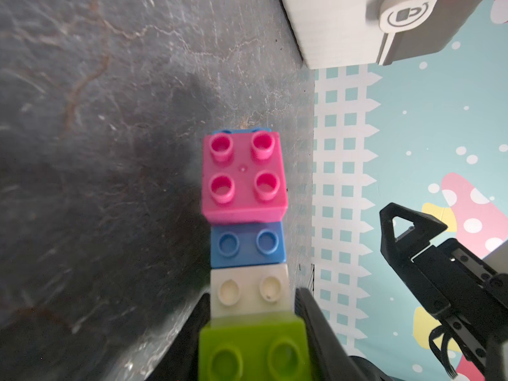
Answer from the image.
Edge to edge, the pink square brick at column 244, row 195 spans 3 centimeters.
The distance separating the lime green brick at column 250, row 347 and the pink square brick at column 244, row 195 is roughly 5 centimeters.
